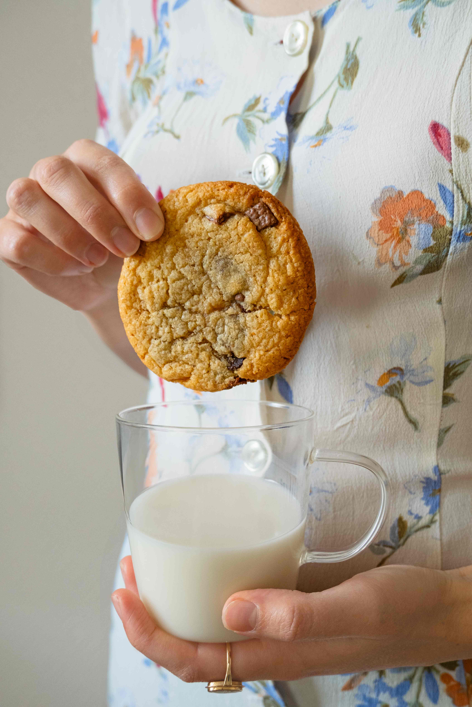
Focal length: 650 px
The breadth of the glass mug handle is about 4.0 cm.
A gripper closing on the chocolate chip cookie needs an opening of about 9.4 cm.
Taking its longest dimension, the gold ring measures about 2.3 cm.
